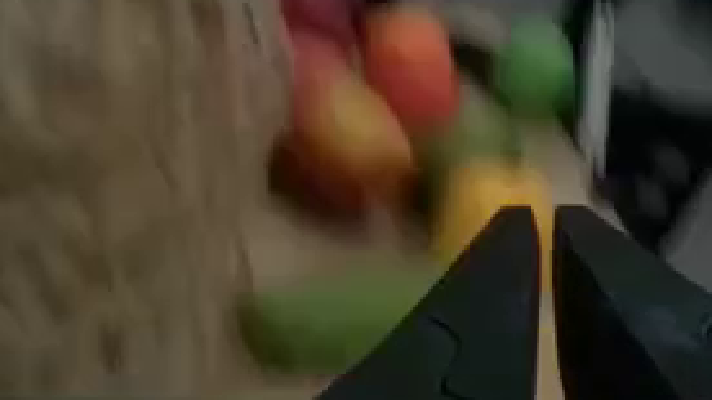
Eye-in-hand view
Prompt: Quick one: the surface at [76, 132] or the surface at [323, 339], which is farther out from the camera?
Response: I'd go with the surface at [323, 339].

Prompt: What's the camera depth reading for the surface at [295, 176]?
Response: Close to 49.7 centimeters.

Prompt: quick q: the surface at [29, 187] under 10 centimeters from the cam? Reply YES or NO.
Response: NO.

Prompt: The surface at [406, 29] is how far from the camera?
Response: Around 62.1 centimeters.

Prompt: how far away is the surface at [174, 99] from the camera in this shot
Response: The surface at [174, 99] sits about 24.1 centimeters away.

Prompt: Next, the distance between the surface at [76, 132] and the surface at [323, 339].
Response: Around 20.7 centimeters.

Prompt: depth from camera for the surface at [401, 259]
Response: 51.1 centimeters.

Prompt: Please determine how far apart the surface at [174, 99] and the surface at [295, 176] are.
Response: Best guess: 25.7 centimeters.

